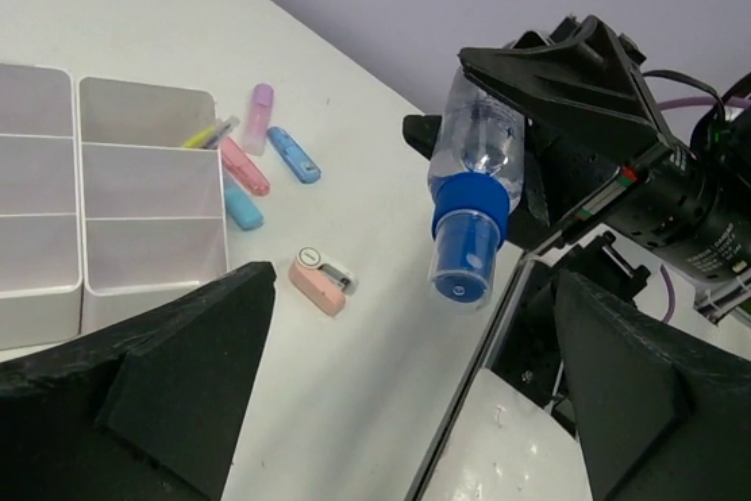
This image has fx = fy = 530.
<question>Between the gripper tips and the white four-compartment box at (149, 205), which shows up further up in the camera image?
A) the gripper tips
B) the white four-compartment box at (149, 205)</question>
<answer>B)</answer>
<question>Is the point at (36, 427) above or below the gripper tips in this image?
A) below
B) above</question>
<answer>A)</answer>
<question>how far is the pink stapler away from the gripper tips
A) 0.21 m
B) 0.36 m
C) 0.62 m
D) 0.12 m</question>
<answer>B)</answer>
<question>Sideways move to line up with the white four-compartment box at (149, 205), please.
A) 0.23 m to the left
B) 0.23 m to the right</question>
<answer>A)</answer>
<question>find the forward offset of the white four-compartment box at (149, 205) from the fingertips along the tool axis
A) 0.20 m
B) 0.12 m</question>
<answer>A)</answer>
